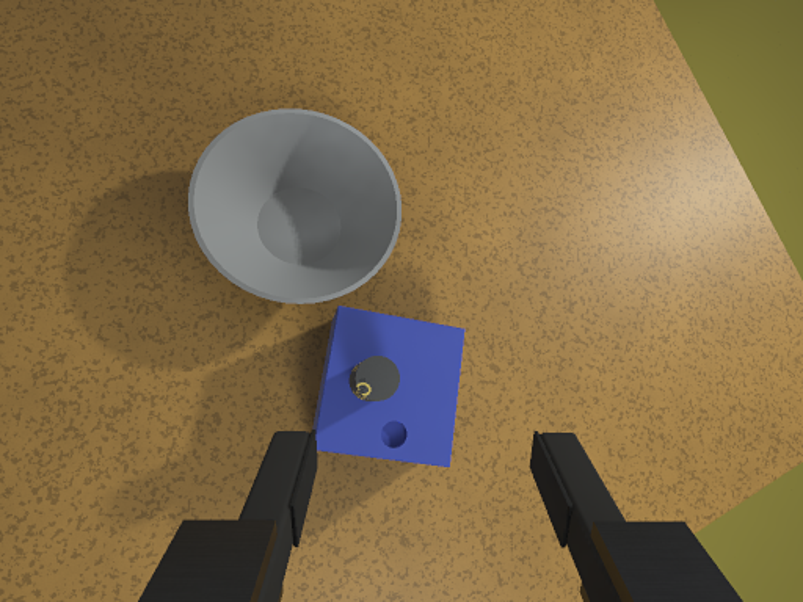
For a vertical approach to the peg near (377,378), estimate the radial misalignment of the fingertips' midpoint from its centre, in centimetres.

2.8

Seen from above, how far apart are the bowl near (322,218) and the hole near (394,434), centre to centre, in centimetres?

12.8

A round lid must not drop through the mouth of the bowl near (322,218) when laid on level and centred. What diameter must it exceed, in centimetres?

10.4

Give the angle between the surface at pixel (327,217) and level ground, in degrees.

0

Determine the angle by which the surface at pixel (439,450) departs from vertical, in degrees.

90

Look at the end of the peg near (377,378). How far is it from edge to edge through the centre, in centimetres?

2.0

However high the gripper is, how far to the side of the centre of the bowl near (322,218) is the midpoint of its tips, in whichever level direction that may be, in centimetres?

12.8

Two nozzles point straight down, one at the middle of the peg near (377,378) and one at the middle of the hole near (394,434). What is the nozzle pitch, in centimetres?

2.9

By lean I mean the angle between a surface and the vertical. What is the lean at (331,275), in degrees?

40

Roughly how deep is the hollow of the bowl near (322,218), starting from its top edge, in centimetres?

3.3

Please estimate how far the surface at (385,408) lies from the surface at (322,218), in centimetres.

12.1

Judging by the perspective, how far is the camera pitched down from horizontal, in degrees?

73

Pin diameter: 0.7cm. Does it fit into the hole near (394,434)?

yes

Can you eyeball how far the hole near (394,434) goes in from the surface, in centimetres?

0.5

